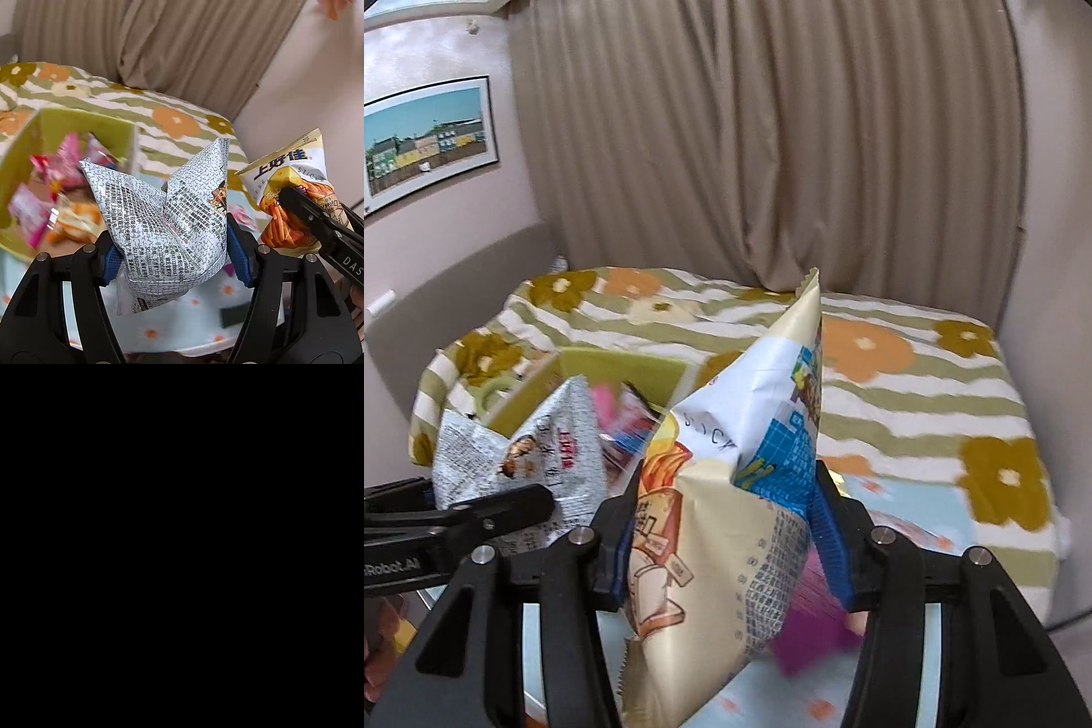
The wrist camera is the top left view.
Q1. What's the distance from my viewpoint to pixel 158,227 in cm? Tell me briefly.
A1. Looking through the camera, pixel 158,227 is about 8.8 centimeters away.

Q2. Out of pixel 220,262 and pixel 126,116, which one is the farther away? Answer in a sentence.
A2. Of pixel 220,262 and pixel 126,116, the more distant from the viewpoint is pixel 126,116.

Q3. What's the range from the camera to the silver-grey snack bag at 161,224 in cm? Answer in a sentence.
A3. From where the picture was taken, the silver-grey snack bag at 161,224 is about 9.1 centimeters away.

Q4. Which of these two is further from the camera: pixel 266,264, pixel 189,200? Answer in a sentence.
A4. Between pixel 266,264 and pixel 189,200, the greater distance from the camera belongs to pixel 189,200.

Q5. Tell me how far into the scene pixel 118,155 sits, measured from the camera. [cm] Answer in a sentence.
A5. Seen from the camera, pixel 118,155 lies at a depth of 40.4 centimeters.

